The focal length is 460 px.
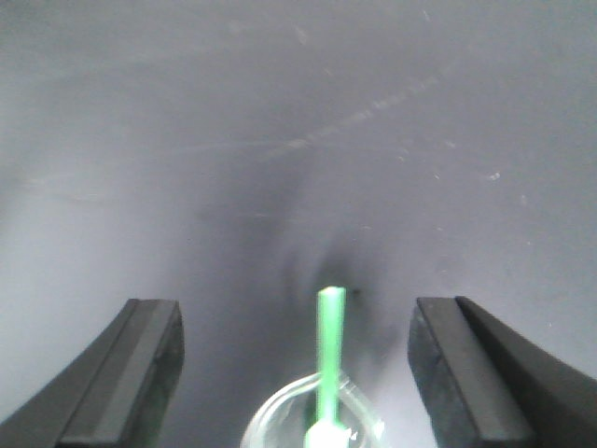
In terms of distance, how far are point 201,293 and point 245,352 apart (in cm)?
3.5

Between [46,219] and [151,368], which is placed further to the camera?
[46,219]

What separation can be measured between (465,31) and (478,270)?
0.435 ft

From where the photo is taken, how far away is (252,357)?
0.216 m

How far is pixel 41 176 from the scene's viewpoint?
0.245m

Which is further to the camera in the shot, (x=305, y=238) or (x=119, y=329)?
(x=305, y=238)

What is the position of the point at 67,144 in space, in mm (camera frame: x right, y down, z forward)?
(-124, -35, 250)

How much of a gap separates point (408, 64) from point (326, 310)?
0.477 ft

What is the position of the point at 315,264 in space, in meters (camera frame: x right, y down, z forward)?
(0.009, 0.027, 0.226)

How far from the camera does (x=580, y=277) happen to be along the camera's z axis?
21.6 centimetres

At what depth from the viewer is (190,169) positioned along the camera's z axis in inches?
9.53

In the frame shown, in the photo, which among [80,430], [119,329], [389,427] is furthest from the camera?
[389,427]

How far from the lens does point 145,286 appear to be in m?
0.228

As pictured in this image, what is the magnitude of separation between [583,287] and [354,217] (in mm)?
110

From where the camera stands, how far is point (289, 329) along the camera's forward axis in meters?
0.218

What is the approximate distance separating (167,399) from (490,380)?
0.214 ft

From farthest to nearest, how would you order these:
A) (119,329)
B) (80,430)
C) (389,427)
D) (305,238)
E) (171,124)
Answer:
(171,124) > (305,238) > (389,427) > (119,329) > (80,430)

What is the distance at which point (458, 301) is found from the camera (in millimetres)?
104

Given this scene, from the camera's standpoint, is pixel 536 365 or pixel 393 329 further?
pixel 393 329

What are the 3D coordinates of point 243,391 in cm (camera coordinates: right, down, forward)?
(-2.5, 8.3, 21.2)

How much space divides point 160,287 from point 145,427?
14.9 centimetres

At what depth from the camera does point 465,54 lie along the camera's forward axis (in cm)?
25.2

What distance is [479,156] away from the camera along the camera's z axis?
0.236 metres
